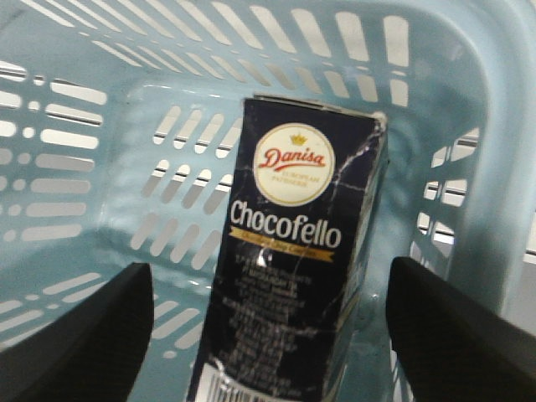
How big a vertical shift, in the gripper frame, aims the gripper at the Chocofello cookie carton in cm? 1.6 cm up
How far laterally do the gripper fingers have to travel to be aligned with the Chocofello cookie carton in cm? 0.7 cm to the right
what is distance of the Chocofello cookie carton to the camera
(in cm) 11.1 cm
